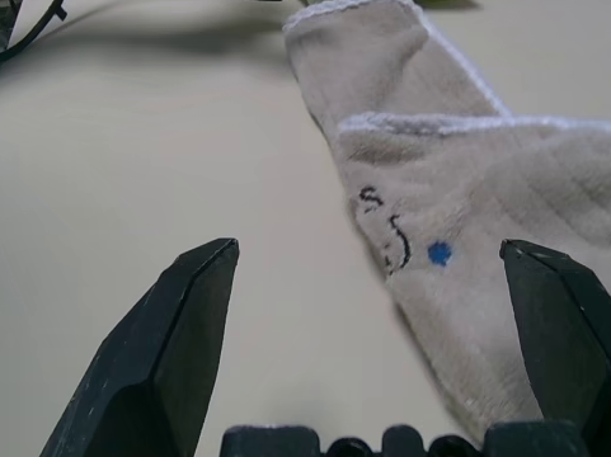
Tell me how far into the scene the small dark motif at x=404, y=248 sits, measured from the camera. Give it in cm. 20.6 cm or so.
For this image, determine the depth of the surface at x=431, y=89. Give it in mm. It's 324 mm away.
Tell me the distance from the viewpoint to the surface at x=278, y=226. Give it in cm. 23.7 cm.
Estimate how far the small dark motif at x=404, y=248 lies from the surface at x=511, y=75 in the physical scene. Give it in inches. approx 8.8 in
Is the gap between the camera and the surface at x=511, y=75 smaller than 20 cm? No.
